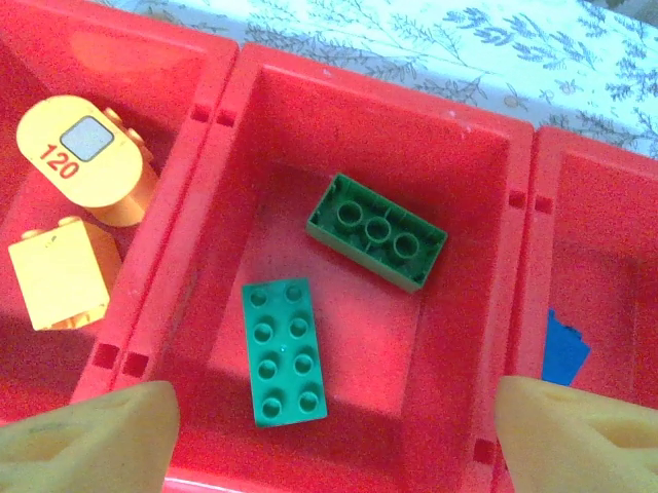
Which of the gripper's sides, left or right, faces away from the orange cube at column 62, row 271 from the wrist camera's view?
right
Tallying items from right to left across the image, does the orange cube at column 62, row 271 get tallied before the blue lego at column 562, row 347?
no
With a gradient filter shading the lower part of the frame, which of the blue lego at column 562, row 347 or the orange cube at column 62, row 271 receives heavier shading?
the blue lego
